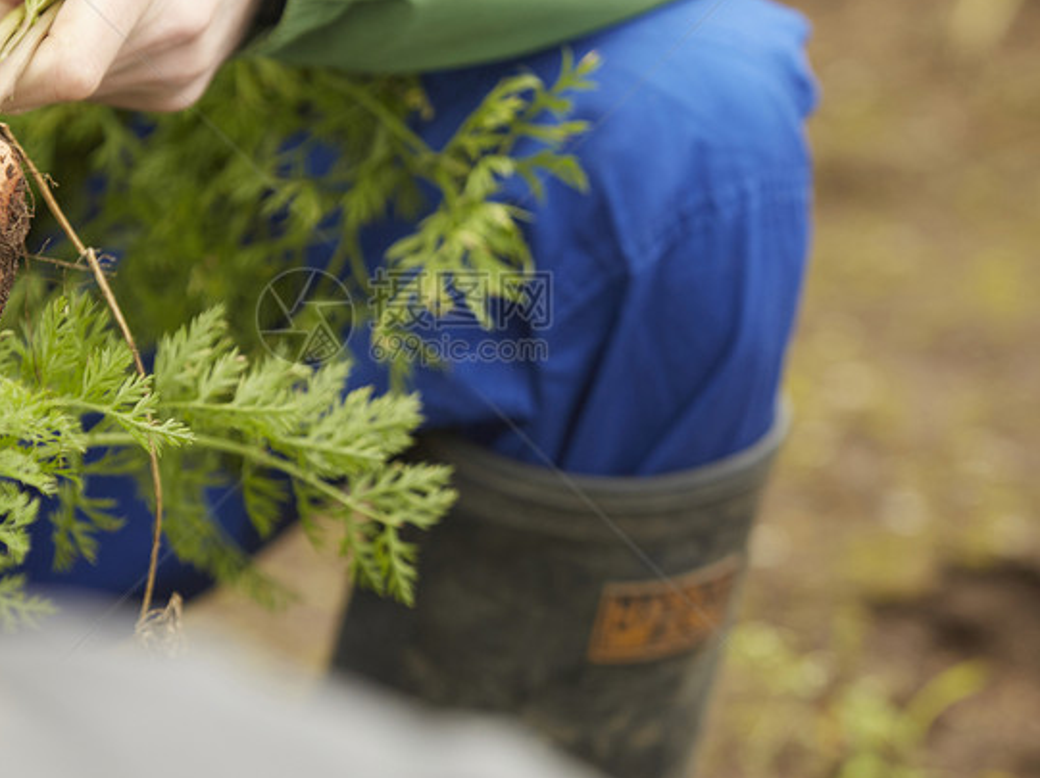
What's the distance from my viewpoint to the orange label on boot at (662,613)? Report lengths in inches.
The camera is 32.9 inches from the orange label on boot at (662,613).
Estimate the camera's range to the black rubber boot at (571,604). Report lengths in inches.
The depth is 32.6 inches.
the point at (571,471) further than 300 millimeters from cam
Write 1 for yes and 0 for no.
1
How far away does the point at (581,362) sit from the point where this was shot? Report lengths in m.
The point at (581,362) sits about 0.790 meters away.
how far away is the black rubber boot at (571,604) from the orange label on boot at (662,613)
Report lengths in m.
Close to 0.039 meters.
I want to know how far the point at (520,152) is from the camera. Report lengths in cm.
Its depth is about 76.1 centimeters.
